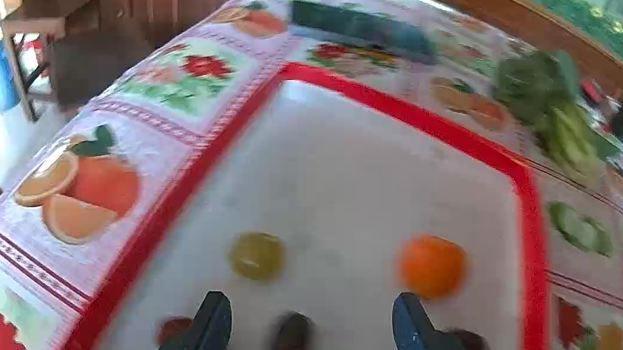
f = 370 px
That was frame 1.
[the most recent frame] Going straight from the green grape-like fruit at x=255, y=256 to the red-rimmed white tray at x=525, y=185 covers 7.8 inches.
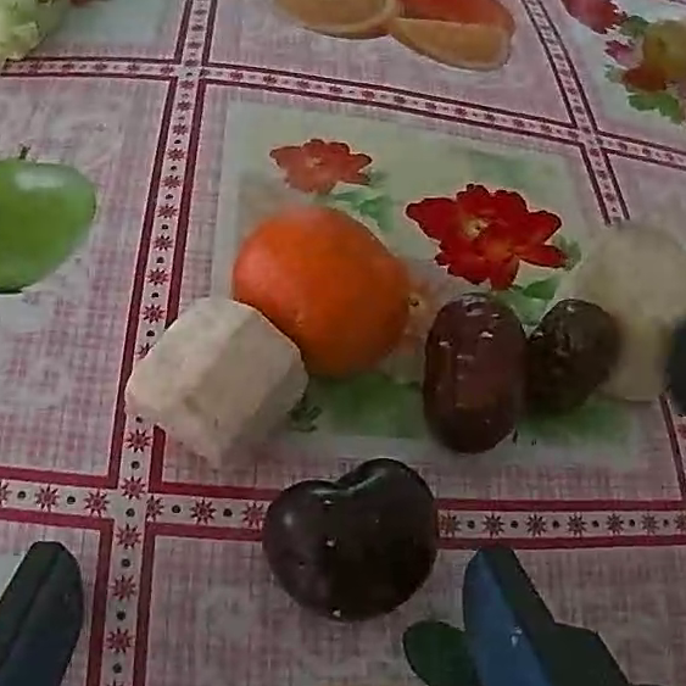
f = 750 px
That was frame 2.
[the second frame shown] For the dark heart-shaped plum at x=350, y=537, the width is 1.1 inches.
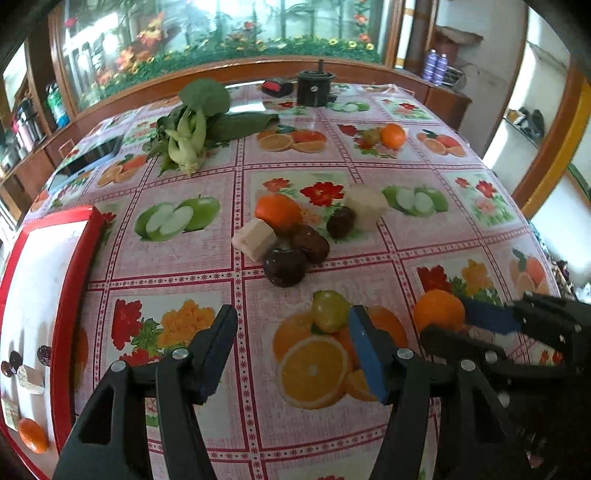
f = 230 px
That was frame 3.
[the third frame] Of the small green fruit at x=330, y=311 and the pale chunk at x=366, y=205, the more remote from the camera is the pale chunk.
